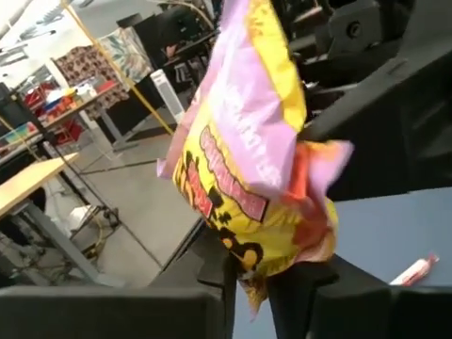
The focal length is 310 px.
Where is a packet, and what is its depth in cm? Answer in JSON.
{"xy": [251, 177], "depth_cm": 6.1}
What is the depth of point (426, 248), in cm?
34.7
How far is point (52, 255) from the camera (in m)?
2.764
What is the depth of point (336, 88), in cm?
14.1
